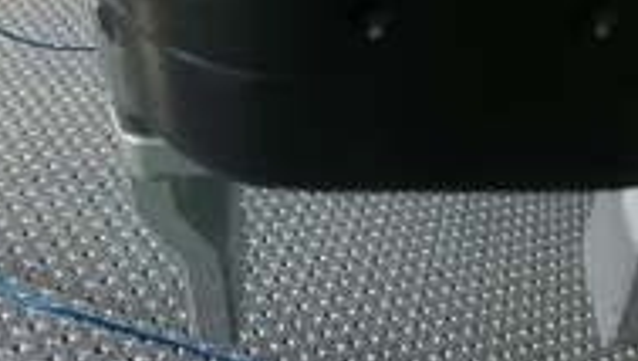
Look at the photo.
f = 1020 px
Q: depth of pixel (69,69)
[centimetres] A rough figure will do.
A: Approx. 85 centimetres.
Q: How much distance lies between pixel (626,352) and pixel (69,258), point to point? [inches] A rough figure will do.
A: Approx. 15 inches.
